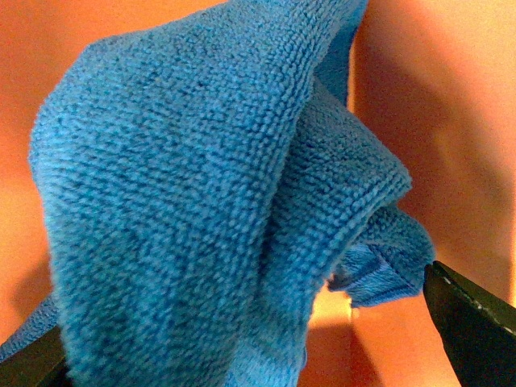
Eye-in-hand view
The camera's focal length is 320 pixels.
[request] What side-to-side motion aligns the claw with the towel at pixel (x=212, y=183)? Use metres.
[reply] Just about 0.016 m left.
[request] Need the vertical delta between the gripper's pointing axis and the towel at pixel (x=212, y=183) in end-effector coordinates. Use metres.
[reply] It's 0.042 m up.
